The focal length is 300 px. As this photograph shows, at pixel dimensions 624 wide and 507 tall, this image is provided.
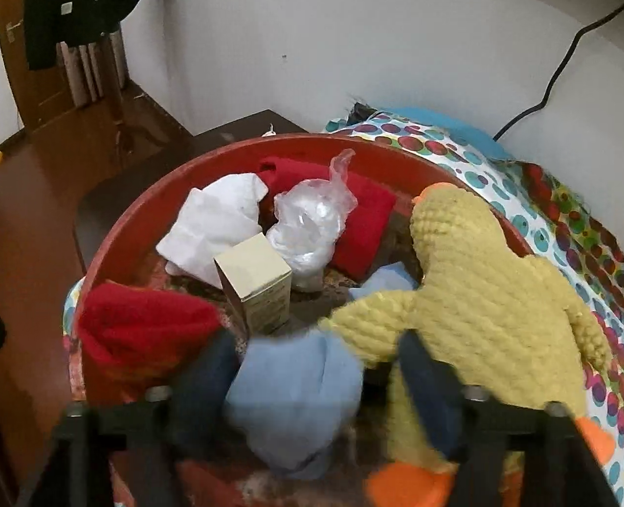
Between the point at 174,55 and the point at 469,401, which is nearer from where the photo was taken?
the point at 469,401

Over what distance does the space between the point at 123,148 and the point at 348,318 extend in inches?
52.81

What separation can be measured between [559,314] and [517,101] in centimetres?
31.3

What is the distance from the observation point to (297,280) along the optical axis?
0.184 meters

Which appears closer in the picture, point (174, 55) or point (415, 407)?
point (415, 407)

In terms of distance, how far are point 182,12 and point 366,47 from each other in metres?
0.827

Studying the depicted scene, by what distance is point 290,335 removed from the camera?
18.3 cm

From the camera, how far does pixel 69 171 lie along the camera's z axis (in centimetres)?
124.8

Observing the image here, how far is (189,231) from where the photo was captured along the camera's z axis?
173mm

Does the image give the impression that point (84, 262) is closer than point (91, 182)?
Yes

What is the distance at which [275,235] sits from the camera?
0.589ft

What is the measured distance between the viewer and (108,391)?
0.427 feet

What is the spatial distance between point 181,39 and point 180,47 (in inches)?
1.87

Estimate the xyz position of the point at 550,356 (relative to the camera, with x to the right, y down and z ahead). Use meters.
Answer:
(0.085, 0.037, 0.078)

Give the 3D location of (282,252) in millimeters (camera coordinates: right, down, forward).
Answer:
(-17, -1, 176)

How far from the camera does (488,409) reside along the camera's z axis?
6.4 centimetres

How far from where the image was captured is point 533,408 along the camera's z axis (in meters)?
0.067

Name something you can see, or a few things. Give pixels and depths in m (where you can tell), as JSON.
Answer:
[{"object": "white cloth", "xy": [214, 222], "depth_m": 0.175}, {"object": "clear plastic bag", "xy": [307, 222]}, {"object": "light blue cloth", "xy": [293, 393], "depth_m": 0.100}, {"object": "yellow knitted duck toy", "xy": [488, 295], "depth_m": 0.103}, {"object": "red basin", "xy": [131, 222], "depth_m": 0.181}, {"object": "cream box", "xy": [258, 280], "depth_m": 0.134}]
